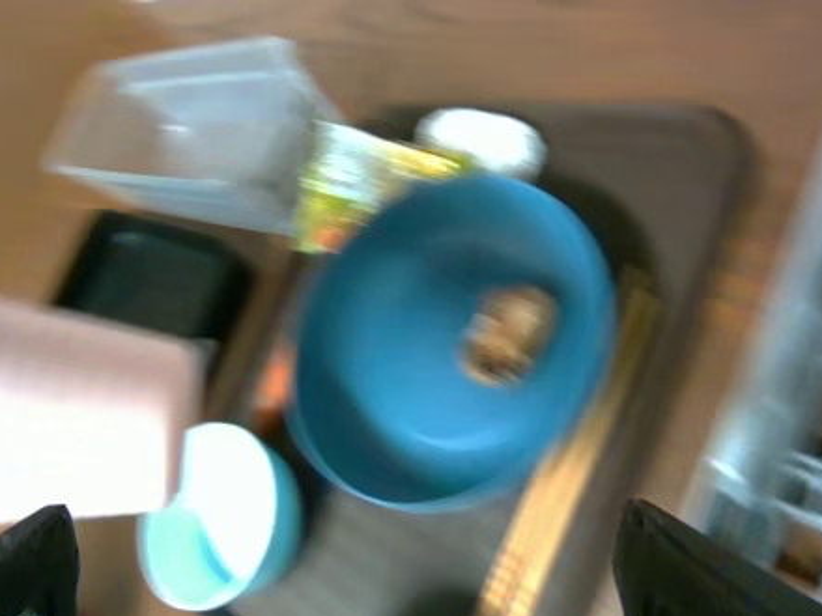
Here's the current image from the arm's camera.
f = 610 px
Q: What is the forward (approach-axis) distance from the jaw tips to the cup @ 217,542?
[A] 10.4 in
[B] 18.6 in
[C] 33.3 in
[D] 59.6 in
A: A
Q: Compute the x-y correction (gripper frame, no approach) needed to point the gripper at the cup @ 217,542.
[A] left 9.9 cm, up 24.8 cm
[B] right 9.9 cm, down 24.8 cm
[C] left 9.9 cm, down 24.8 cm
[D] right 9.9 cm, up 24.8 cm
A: C
